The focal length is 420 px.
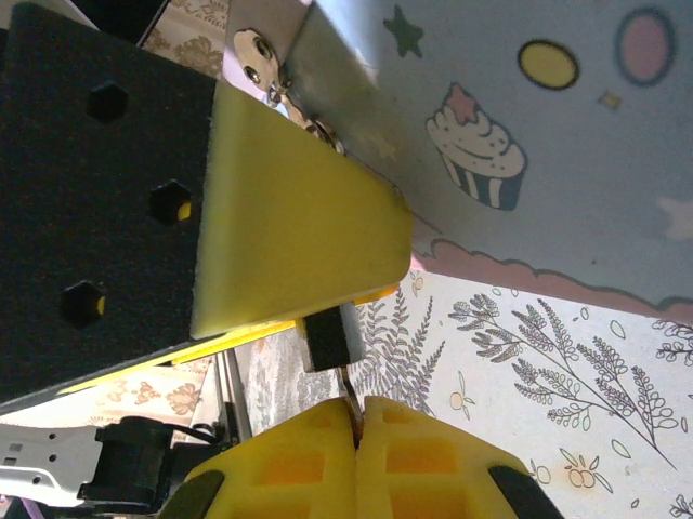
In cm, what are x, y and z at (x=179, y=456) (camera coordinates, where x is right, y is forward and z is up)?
(-17.9, 44.1, -20.8)

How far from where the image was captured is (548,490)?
5.74 inches

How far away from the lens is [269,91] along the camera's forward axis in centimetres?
9.8

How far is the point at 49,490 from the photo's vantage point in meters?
0.358

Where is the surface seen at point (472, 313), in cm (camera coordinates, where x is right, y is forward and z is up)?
(5.9, 20.2, -2.6)

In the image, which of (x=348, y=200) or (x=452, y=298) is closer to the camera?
(x=348, y=200)

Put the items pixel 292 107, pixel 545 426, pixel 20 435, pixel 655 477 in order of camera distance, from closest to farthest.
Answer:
pixel 292 107
pixel 655 477
pixel 545 426
pixel 20 435

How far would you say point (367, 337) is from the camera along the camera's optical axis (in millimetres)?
285

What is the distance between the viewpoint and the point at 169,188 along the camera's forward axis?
5.5 centimetres

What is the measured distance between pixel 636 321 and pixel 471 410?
0.080 metres

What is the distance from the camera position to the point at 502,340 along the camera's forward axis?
0.181 m

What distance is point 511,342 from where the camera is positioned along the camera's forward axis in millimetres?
177

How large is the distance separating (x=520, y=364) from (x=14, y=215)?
0.169m

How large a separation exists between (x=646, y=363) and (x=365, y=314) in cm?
18.6

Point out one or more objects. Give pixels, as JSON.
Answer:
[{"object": "key", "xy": [344, 385]}]

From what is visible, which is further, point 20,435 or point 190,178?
point 20,435

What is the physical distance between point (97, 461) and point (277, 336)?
20.0 centimetres

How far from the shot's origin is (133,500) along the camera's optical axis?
0.391 metres
